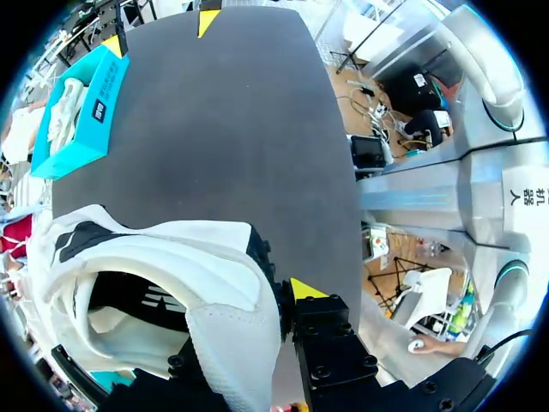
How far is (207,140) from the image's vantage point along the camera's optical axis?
0.368m

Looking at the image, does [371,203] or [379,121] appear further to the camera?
[379,121]

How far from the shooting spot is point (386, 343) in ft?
1.838

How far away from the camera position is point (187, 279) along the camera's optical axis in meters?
0.060

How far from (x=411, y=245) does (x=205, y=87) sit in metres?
2.071

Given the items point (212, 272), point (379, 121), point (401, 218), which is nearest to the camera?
point (212, 272)

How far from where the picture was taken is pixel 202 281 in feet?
0.205

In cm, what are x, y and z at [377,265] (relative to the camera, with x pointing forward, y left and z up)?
(134.8, -90.6, -48.4)

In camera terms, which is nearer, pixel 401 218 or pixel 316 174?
pixel 316 174

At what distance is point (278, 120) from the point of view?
1.319 feet

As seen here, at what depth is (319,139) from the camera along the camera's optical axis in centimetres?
42.4

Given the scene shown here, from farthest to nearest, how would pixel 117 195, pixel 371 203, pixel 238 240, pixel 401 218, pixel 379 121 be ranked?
pixel 379 121
pixel 371 203
pixel 401 218
pixel 117 195
pixel 238 240

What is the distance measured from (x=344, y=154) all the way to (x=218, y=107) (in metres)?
0.341

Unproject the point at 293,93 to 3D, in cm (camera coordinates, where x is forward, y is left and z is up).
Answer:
(41.1, -5.5, 30.9)

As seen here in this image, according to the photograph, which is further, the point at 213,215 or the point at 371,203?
the point at 371,203

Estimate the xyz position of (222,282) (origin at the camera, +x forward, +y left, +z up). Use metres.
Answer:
(0.066, 0.020, -0.029)

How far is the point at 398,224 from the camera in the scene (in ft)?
2.143

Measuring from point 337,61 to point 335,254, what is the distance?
1931mm

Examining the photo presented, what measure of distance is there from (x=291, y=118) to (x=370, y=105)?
5.037 ft

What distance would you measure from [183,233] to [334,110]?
0.502 m

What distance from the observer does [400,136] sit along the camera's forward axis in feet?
4.741

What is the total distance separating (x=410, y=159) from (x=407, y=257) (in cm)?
138.9

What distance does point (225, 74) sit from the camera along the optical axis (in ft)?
1.222
